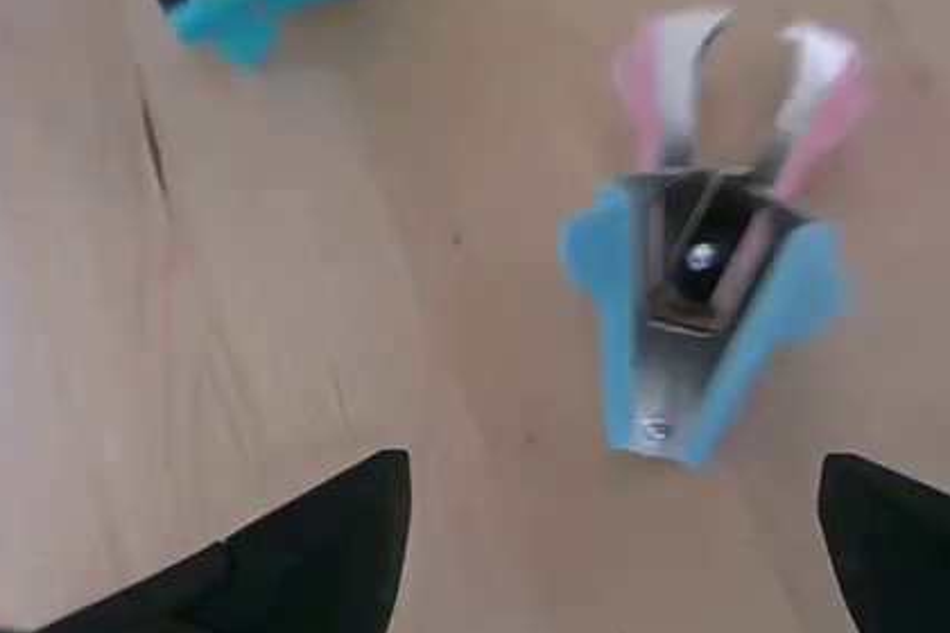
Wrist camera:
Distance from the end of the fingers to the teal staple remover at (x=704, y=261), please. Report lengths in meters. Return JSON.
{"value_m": 0.050}
